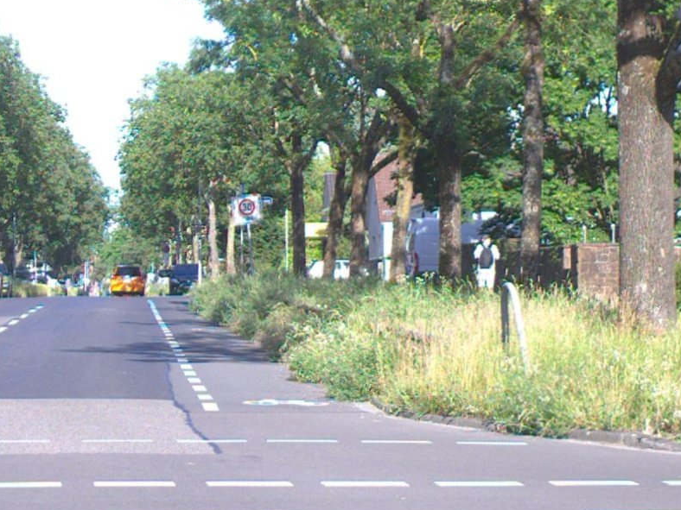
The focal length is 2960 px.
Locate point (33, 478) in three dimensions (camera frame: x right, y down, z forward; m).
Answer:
(-1.83, 1.33, 17.62)

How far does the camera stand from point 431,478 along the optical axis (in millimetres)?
18026

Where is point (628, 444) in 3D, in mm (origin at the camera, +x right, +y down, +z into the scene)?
(2071, 1359, 21507)

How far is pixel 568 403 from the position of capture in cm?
2230

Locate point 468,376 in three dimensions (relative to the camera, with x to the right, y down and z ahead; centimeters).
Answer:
(106, 100, 2461)

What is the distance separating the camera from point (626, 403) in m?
22.0

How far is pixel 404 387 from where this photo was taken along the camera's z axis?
27247mm

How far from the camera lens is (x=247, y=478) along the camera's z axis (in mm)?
17781

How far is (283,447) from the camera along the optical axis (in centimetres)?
2025

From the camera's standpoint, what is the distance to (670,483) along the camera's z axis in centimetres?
1782

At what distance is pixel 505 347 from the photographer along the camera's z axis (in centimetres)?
2467

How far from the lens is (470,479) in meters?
18.0
